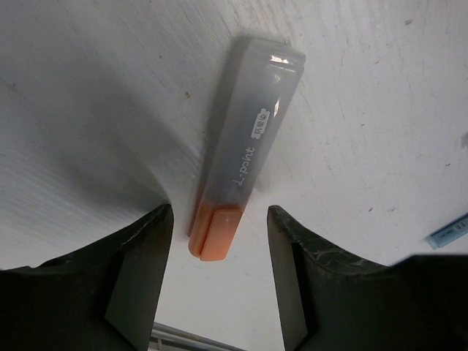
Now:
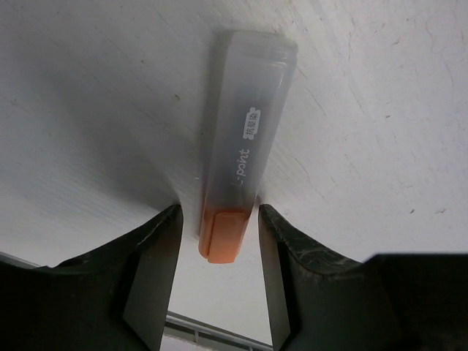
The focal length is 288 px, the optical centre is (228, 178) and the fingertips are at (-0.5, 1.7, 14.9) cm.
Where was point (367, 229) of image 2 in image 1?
[333, 226]
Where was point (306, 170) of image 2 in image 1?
[291, 170]
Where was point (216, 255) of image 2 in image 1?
[208, 253]
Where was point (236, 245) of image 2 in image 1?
[228, 242]
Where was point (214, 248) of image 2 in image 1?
[208, 246]
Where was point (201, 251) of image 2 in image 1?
[191, 250]
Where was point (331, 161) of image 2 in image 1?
[313, 163]
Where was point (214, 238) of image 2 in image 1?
[209, 236]
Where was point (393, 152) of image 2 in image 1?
[362, 156]
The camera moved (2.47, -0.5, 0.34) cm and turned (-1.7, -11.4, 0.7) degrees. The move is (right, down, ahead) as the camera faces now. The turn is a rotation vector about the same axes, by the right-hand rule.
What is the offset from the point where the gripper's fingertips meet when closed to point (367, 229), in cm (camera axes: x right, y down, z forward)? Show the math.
Match in image 1: (333, 226)
Lens distortion: small
Corrected for the turn = (333, 226) rotated by (1.7, 11.4, -0.7) degrees = (404, 220)
Disparity in x = 404 - 367 = 37 px
Pixels from centre = 404 - 228 = 176 px
Depth = (focal length * move right - pixels from centre * move ahead) / disparity = (288 * 2.47 - 176 * 0.34) / 37 = (711.36 - 59.84) / 37 = 651.52 / 37 = 17.6 cm
Right of the camera = (x - centre x) * depth / focal length = (367 - 228) * 17.6 / 288 = 8.5 cm
Down from the camera = (y - centre y) * depth / focal length = (229 - 178) * 17.6 / 288 = 3.1 cm
Offset = (right, down, depth) - fingertips = (8.5, 3.1, 17.6) - (-0.5, 1.7, 14.9) = (9.0, 1.4, 2.7) cm
Would closing now pinch that exact spot? no
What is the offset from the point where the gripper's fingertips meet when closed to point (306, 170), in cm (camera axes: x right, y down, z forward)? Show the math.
Match in image 1: (291, 170)
Lens distortion: small
Corrected for the turn = (291, 170) rotated by (1.7, 11.4, -0.7) degrees = (355, 159)
Disparity in x = 355 - 306 = 49 px
Pixels from centre = 355 - 228 = 127 px
Depth = (focal length * move right - pixels from centre * move ahead) / disparity = (288 * 2.47 - 127 * 0.34) / 49 = (711.36 - 43.18) / 49 = 668.18 / 49 = 13.6 cm
Right of the camera = (x - centre x) * depth / focal length = (306 - 228) * 13.6 / 288 = 3.7 cm
Down from the camera = (y - centre y) * depth / focal length = (170 - 178) * 13.6 / 288 = -0.4 cm
Offset = (right, down, depth) - fingertips = (3.7, -0.4, 13.6) - (-0.5, 1.7, 14.9) = (4.2, -2.1, -1.3) cm
Would closing now pinch that exact spot? no
